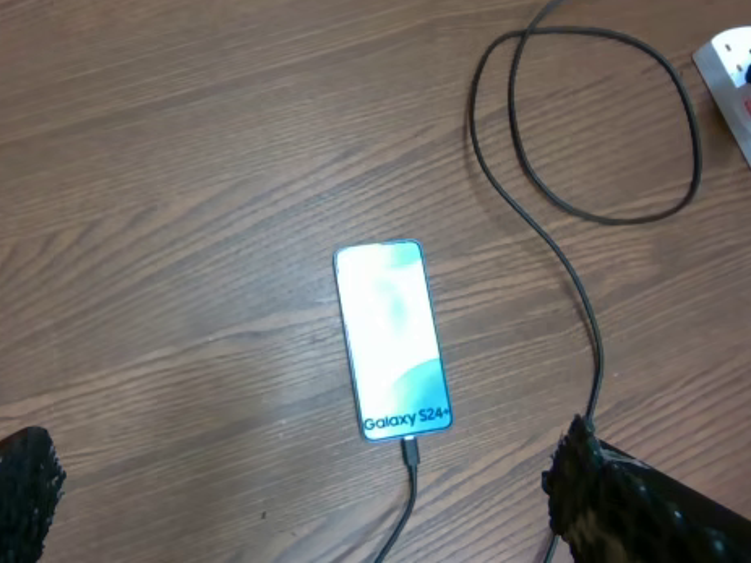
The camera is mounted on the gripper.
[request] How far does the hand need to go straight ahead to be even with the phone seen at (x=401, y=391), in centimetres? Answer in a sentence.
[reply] The axial distance from the jaws to the phone seen at (x=401, y=391) is 27.0cm.
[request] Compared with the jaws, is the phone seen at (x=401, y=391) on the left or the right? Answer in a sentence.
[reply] The phone seen at (x=401, y=391) lies to the gripper's right.
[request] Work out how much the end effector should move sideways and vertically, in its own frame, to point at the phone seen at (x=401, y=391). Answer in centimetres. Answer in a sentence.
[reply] To center the phone seen at (x=401, y=391) on the tool axis, the gripper moves 7.0cm to the right and 20.3cm down.
